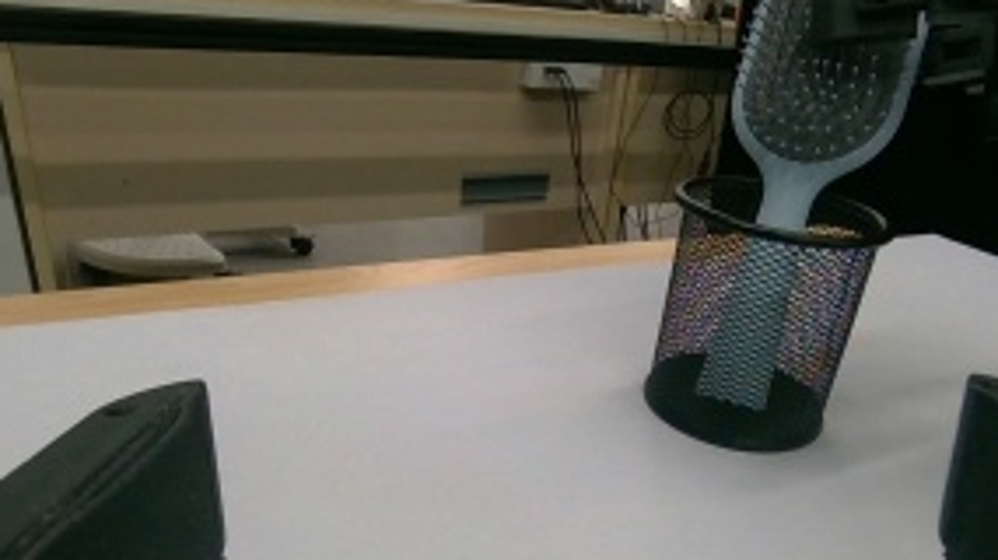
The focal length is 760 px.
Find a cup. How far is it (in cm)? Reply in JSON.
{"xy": [765, 288], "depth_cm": 29.3}
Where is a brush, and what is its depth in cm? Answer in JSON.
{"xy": [817, 92], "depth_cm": 31.3}
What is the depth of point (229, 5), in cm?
120.8
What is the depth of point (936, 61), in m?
0.319
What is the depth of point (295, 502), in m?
0.268
